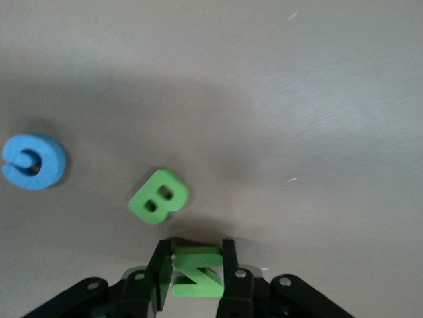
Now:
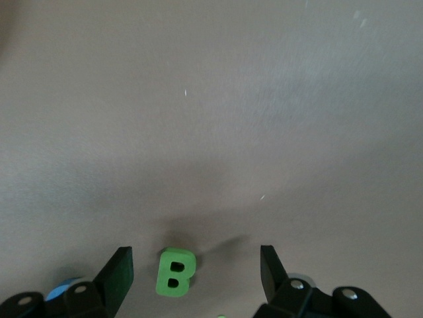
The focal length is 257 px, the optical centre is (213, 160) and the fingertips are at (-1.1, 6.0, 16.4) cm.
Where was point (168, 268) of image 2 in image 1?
[156, 188]
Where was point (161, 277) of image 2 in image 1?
[142, 193]
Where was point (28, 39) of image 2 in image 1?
out of view
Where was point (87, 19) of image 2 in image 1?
out of view
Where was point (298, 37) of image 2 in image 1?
out of view
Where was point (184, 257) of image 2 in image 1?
[177, 188]
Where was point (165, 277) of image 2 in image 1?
[146, 196]
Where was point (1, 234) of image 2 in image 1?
out of view
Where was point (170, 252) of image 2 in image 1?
[167, 174]
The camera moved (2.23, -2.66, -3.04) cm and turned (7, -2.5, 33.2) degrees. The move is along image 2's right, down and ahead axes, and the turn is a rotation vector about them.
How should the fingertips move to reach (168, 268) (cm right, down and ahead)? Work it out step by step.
In image 1: (156, 188)
Lens distortion: small
With the camera's turn undone = (156, 188) rotated by (-7, 2.5, -33.2) degrees = (200, 243)
Shift in x = 200 − 168 = 32 px
Pixels from centre = 200 − 213 = -13 px
Depth = (focal length × move right − pixels from centre × move ahead) ÷ shift = (257 × 2.23 − (-13) × (-3.04)) ÷ 32 = (573.11 − 39.52) ÷ 32 = 533.59 ÷ 32 = 16.7 cm
Right of the camera = (x − centre x) × depth ÷ focal length = (168 − 213) × 16.7 ÷ 257 = -2.9 cm
Down from the camera = (y − centre y) × depth ÷ focal length = (268 − 160) × 16.7 ÷ 257 = 7.0 cm
From the fingertips = (right, down, depth) − fingertips = (-2.9, 7.0, 16.7) − (-1.1, 6.0, 16.4) = (-1.8, 1.0, 0.3) cm
Between the fingers? maybe
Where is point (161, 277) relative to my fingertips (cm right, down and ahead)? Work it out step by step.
In image 1: (142, 193)
Lens distortion: small
With the camera's turn undone = (142, 193) rotated by (-7, 2.5, -33.2) degrees = (190, 255)
Shift in x = 190 − 161 = 29 px
Pixels from centre = 190 − 213 = -23 px
Depth = (focal length × move right − pixels from centre × move ahead) ÷ shift = (257 × 2.23 − (-23) × (-3.04)) ÷ 29 = (573.11 − 69.92) ÷ 29 = 503.19 ÷ 29 = 17.4 cm
Right of the camera = (x − centre x) × depth ÷ focal length = (161 − 213) × 17.4 ÷ 257 = -3.5 cm
Down from the camera = (y − centre y) × depth ÷ focal length = (277 − 160) × 17.4 ÷ 257 = 7.9 cm
From the fingertips = (right, down, depth) − fingertips = (-3.5, 7.9, 17.4) − (-1.1, 6.0, 16.4) = (-2.4, 1.9, 1.0) cm
Between the fingers? no
